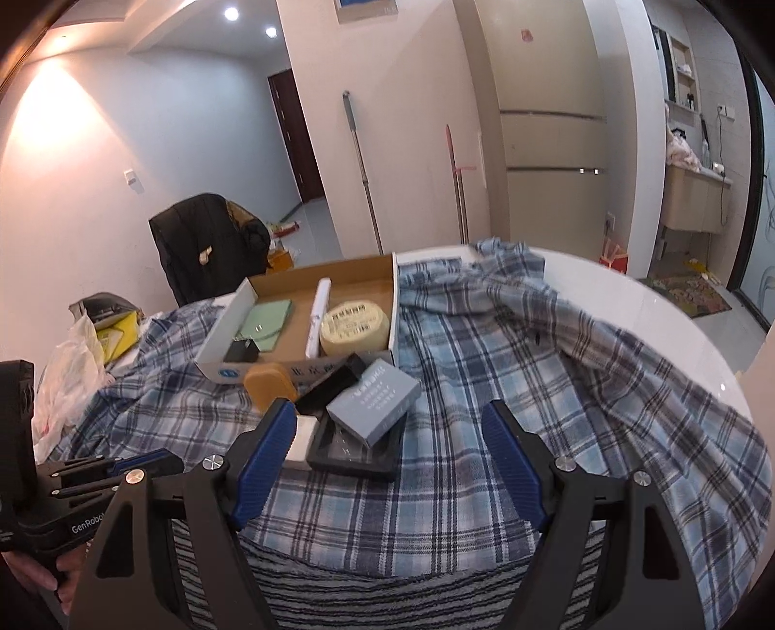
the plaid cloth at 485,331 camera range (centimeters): 31.6
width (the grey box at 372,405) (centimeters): 4.4
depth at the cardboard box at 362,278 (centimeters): 42.6
